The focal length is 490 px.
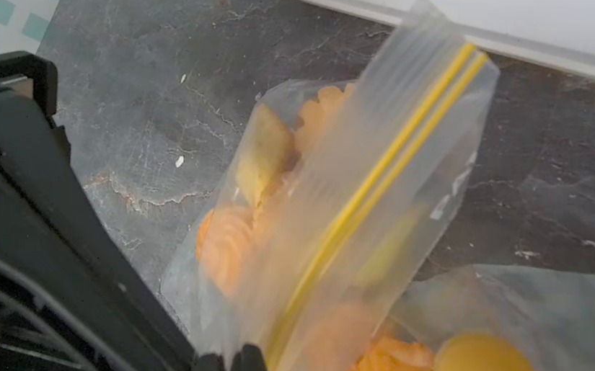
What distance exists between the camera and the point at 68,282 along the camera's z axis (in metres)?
0.093

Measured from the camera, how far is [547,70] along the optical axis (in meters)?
0.199

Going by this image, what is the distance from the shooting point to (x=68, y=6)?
0.501m

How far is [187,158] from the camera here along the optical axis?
315mm

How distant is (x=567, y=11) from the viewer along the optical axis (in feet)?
0.644

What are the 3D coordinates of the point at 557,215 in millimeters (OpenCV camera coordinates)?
(89, 8, 189)

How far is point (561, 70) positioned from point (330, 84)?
10.3 centimetres

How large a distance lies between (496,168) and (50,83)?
6.51 inches

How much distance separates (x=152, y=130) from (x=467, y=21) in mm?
224

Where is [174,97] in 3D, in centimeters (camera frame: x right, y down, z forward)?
(-9.1, -6.1, 33.9)

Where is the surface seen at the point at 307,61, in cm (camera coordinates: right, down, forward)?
(0.4, -6.6, 27.1)

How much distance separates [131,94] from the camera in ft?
1.234

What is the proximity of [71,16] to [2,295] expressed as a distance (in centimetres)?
48.0

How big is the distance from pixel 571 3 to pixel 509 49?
0.025 m

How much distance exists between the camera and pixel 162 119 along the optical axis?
34.2cm

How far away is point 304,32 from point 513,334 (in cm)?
18.2

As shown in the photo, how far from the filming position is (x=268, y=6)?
0.300 meters

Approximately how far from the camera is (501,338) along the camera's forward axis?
151mm
